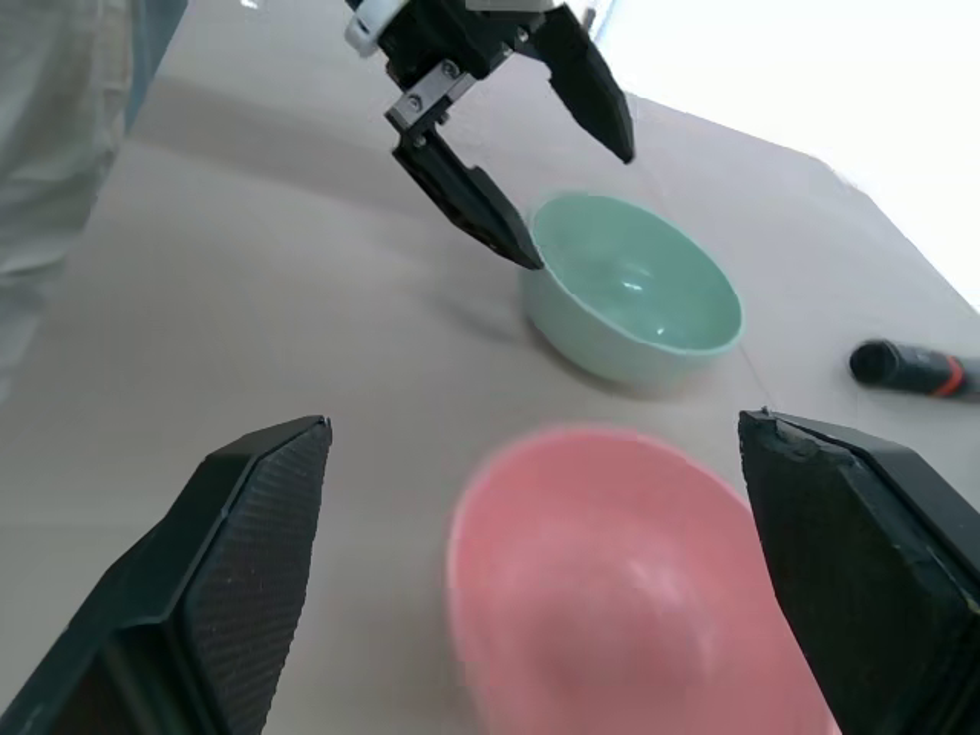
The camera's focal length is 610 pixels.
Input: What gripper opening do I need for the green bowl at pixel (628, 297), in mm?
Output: Looks like 120 mm.
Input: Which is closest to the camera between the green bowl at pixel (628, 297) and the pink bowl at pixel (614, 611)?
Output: The pink bowl is the nearer one.
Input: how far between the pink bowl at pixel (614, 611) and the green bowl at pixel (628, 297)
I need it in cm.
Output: My estimate is 20.1 cm.
